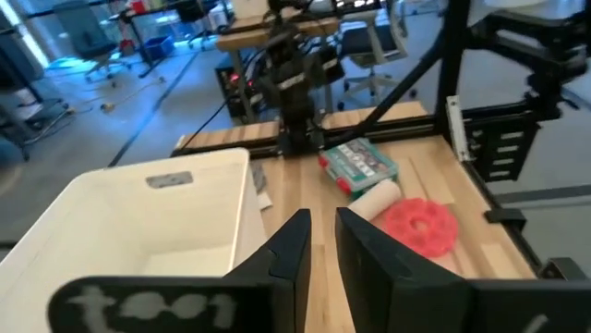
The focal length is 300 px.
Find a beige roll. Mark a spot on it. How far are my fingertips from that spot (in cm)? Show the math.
Where the fingertips would meet: pixel (325, 221), depth: about 11.0 cm
Beige roll: pixel (384, 193), depth: about 59.1 cm
Ahead = object depth - fingertip depth = 59.1 - 11.0 = 48.1 cm
Right of the fingertips: about 16.2 cm
Down from the fingertips: about 2.9 cm
Total distance = sqrt(ahead^2 + right^2 + down^2) = sqrt(48.1^2 + 16.2^2 + 2.9^2) = 50.8 cm
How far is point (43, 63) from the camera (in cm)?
438.2
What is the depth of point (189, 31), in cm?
463.1
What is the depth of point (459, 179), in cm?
64.2
